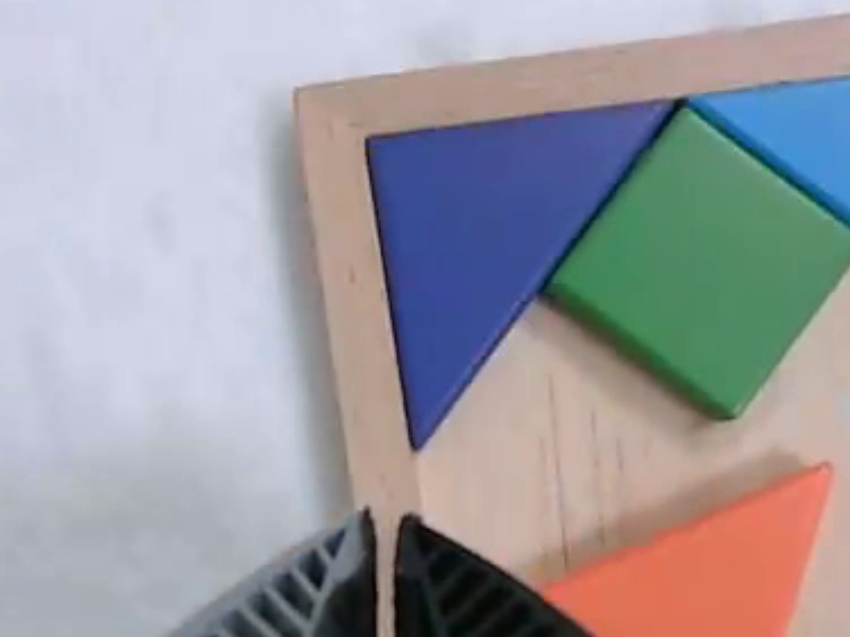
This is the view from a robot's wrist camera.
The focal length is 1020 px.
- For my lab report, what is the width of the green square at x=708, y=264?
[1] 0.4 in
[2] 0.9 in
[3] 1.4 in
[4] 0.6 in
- 3
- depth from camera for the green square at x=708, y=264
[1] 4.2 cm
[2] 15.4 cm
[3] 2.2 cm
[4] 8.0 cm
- 2
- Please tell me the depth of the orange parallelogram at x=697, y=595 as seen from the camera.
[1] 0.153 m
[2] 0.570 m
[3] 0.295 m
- 1
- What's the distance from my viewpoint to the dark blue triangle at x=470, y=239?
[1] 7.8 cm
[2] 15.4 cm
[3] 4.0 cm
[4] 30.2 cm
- 2
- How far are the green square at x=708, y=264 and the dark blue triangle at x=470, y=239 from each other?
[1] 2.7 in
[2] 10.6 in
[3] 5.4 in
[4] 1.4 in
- 4
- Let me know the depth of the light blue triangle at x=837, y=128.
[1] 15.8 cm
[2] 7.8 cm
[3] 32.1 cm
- 1
